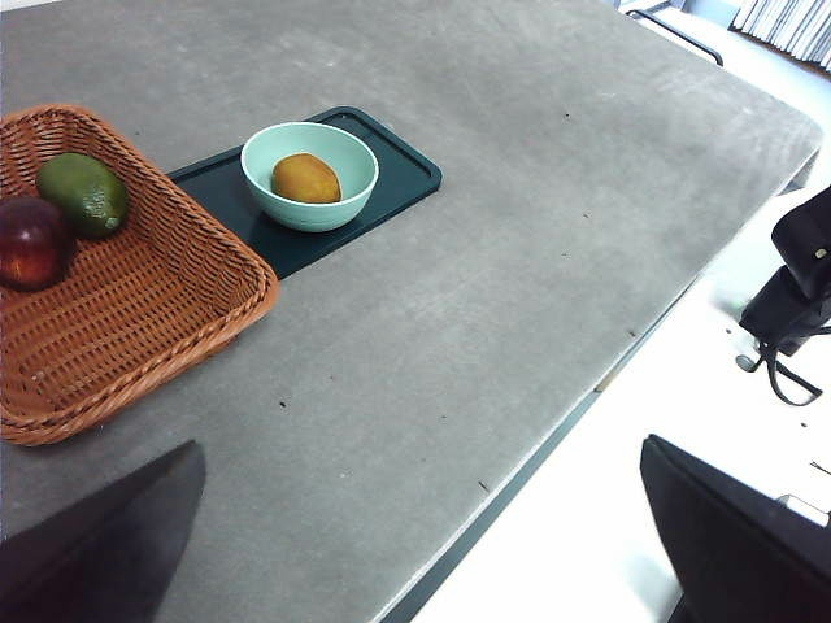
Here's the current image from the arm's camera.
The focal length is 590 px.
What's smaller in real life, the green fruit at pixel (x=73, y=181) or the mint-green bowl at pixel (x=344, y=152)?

the green fruit

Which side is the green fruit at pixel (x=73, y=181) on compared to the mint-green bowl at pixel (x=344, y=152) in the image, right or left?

left

